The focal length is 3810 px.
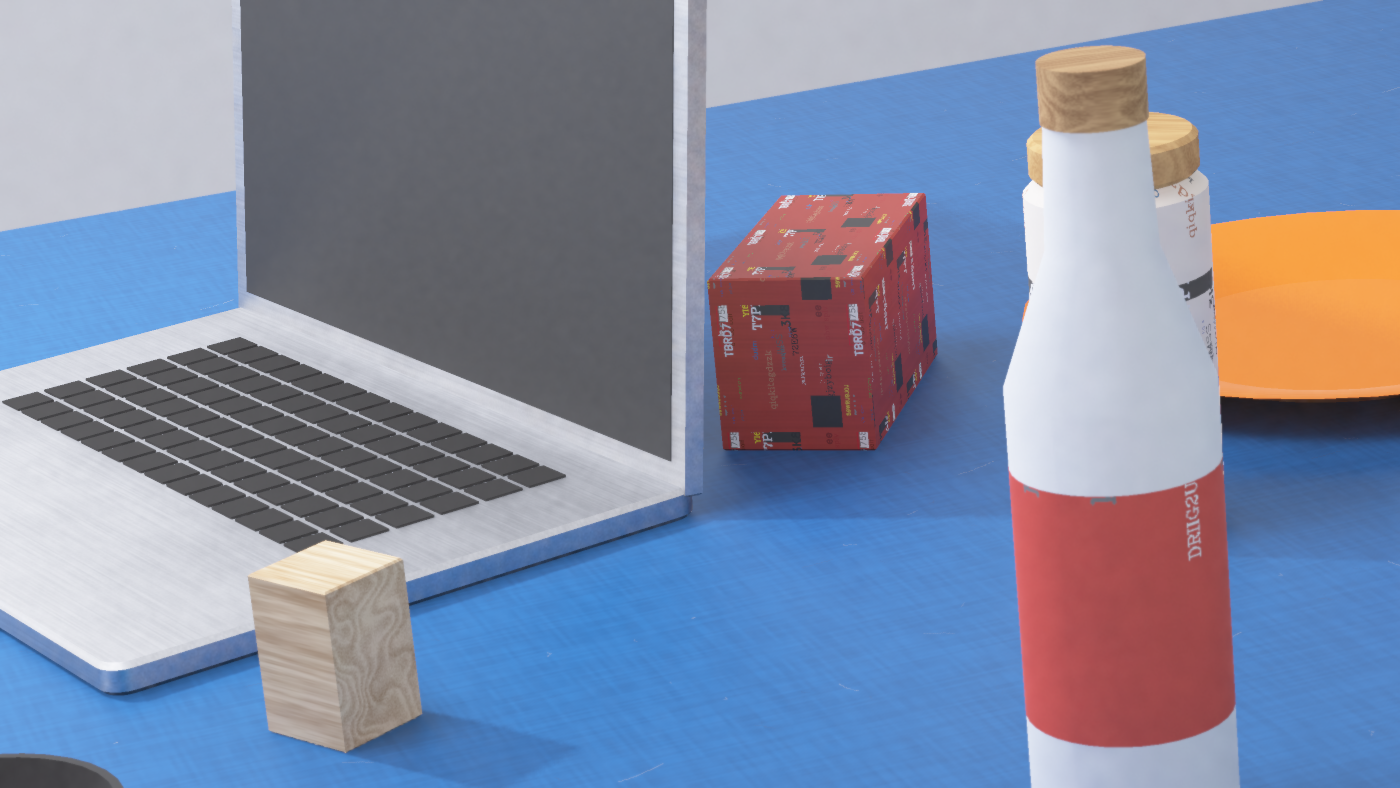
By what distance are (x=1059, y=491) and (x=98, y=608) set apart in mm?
421

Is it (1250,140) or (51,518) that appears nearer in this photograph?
(51,518)

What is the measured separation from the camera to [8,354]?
1684 millimetres

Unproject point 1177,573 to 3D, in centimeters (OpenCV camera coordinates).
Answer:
(13.2, 5.0, 105.6)

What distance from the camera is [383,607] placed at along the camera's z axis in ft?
4.01

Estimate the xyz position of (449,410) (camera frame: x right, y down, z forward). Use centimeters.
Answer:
(-9.9, 0.7, 151.0)

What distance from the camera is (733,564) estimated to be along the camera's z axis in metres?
1.35

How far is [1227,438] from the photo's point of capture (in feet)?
4.69

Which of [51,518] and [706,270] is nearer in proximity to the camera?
[51,518]

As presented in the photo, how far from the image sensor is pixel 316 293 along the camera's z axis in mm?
1615

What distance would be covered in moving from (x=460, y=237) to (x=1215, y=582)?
1.686ft

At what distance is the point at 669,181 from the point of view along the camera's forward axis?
4.513 feet

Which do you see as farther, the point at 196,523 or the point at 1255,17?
the point at 1255,17

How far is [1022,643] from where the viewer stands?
3.569ft

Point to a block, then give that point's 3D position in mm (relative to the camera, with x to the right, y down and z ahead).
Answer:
(335,645), at (-116, 80, 1209)

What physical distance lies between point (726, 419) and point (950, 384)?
4.22 inches

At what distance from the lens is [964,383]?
1.52 meters

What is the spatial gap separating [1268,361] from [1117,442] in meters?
0.47

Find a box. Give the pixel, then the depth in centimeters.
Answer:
(823,322), 144.1 centimeters
